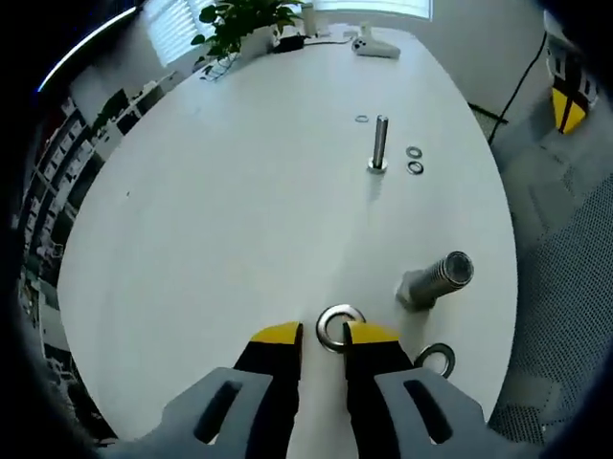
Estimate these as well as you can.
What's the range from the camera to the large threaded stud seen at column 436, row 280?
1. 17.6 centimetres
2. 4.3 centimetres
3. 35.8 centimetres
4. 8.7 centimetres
4. 8.7 centimetres
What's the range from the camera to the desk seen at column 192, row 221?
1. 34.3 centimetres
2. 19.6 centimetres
2. 19.6 centimetres
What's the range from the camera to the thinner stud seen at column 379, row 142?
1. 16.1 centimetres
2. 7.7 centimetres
1. 16.1 centimetres
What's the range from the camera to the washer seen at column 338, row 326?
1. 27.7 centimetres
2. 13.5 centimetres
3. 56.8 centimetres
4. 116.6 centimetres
2. 13.5 centimetres
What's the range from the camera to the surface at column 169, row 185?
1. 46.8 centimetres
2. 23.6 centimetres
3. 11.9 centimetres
2. 23.6 centimetres
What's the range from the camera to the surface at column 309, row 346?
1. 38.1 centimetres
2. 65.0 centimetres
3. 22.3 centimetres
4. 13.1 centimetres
4. 13.1 centimetres
